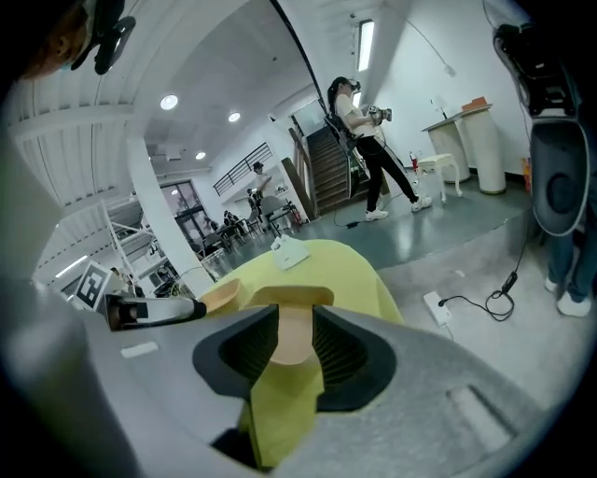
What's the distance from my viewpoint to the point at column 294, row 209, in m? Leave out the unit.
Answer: 2.876
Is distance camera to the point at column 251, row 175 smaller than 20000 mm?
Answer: Yes
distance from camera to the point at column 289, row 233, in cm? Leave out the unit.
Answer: 263.9
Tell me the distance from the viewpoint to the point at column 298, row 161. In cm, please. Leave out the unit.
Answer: 326.5
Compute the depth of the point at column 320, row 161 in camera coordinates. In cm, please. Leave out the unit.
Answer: 361.6
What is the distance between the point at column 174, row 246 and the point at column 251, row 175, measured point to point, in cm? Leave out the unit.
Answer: 608.3
